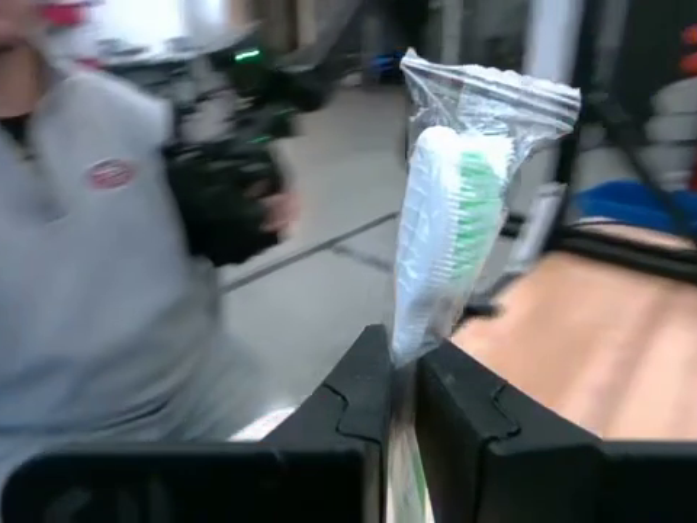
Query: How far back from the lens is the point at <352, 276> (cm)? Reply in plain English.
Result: From the viewpoint of this photo, the point at <352, 276> is 250.4 cm away.
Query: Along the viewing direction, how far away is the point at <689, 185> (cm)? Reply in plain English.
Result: In camera coordinates, the point at <689, 185> has a depth of 236.0 cm.
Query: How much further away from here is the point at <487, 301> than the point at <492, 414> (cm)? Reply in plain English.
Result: The depth gap between the point at <492, 414> and the farther point at <487, 301> is 54.7 cm.
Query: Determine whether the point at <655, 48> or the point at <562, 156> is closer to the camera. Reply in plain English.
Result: Of the two, the point at <655, 48> and the point at <562, 156>, the one nearest the camera is the point at <562, 156>.
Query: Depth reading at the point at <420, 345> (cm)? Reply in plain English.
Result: Seen from the camera, the point at <420, 345> lies at a depth of 9.0 cm.
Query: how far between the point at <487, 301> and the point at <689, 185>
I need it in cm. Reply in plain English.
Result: The direct distance between the point at <487, 301> and the point at <689, 185> works out to 237.8 cm.
